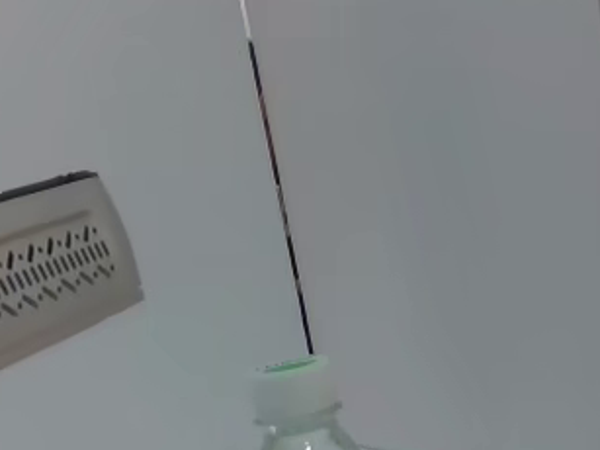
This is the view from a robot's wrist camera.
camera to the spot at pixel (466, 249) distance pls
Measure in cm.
roughly 80.2 centimetres
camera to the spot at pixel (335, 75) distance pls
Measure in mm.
roughly 897 millimetres
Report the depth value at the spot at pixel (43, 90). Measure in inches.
roughly 36.4 inches
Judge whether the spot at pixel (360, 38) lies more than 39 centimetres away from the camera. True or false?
true
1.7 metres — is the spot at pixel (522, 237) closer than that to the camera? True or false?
true
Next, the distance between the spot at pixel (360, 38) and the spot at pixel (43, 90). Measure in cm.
roughly 24.7 centimetres
